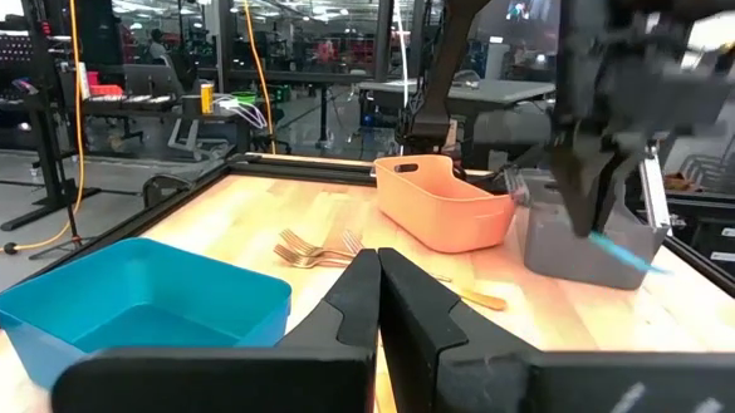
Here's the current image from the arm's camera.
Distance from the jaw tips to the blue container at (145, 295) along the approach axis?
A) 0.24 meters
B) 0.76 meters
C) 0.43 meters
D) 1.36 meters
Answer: A
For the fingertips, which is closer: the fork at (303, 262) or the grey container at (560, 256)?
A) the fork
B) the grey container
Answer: A
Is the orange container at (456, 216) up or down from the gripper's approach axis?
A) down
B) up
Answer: A
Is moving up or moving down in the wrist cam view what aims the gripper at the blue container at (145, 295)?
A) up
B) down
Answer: B
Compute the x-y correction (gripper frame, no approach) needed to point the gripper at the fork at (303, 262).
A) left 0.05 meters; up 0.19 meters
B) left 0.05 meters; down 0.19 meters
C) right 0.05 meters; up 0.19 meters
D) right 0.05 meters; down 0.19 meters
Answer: B
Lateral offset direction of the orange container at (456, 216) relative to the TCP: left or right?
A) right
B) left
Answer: A
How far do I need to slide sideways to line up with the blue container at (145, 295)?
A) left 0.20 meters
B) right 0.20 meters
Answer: A
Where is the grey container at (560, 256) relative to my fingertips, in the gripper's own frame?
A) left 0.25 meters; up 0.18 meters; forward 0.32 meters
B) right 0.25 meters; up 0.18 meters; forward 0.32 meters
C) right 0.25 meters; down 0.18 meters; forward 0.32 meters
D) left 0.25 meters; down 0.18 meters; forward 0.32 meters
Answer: C
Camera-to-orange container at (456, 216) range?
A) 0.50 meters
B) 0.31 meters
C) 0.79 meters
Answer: A
